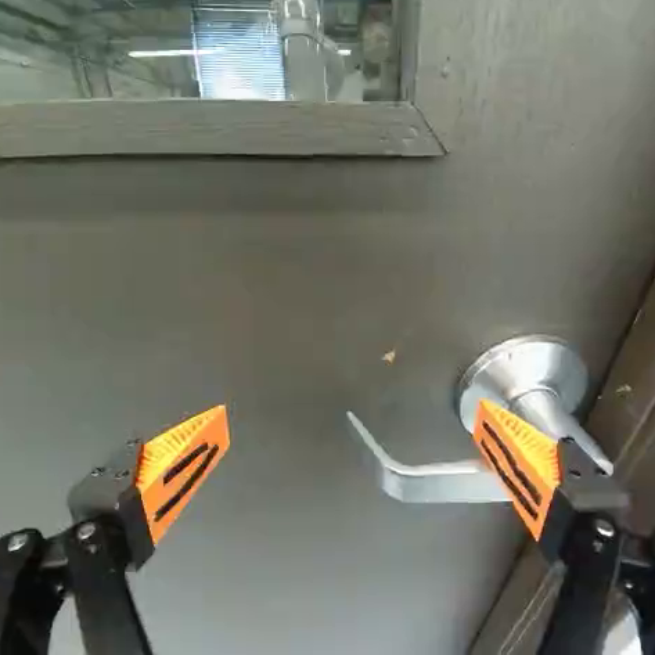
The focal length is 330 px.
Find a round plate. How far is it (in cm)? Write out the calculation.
Pixel: (521, 364)
Edges: (458, 391), (585, 366)
Size in the image = sqrt((585 - 458)^2 + (391 - 366)^2) = 129 px
Actual size: about 8.2 cm
Distance from the camera = focal length * actual size / size in the image = 330 * 8.2 / 129 = 21.0 cm
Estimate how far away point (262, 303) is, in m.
0.18
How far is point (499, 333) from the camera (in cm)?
20.4
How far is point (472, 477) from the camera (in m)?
0.17
